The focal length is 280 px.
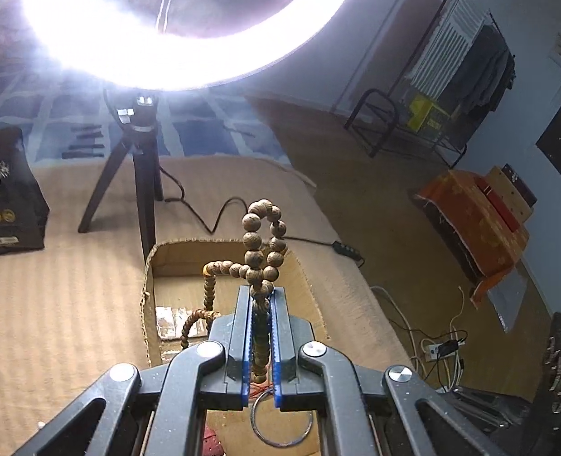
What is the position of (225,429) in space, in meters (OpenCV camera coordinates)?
(-0.050, 0.199, 0.219)

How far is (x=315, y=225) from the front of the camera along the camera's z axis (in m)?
0.498

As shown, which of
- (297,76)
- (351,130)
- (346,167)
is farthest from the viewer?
(351,130)

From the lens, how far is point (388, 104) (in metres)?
1.897

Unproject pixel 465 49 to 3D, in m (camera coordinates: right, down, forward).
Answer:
(1.364, -1.258, 1.362)

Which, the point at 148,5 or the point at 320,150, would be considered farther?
the point at 320,150

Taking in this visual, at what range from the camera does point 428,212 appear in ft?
4.948

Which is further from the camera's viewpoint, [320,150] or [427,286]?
[320,150]

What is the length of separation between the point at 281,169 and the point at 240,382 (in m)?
0.523

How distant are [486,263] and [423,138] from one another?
1164 mm

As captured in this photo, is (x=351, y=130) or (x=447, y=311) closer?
(x=447, y=311)

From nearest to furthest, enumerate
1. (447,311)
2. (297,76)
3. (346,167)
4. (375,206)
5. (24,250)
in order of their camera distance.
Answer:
(24,250)
(447,311)
(375,206)
(346,167)
(297,76)

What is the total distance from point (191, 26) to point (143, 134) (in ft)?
0.356

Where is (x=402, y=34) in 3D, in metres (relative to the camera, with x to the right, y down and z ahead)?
(0.957, -1.447, 1.597)

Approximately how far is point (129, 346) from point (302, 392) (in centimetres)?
24.8

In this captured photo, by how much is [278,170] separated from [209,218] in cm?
21.5

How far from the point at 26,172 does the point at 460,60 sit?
2320 millimetres

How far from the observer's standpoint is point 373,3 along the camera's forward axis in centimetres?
133.2

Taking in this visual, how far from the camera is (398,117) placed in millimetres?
1526

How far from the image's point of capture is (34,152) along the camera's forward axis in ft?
1.092

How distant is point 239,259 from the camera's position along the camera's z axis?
33.0cm

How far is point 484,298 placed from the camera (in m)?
1.272

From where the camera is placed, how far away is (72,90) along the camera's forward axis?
1.589ft
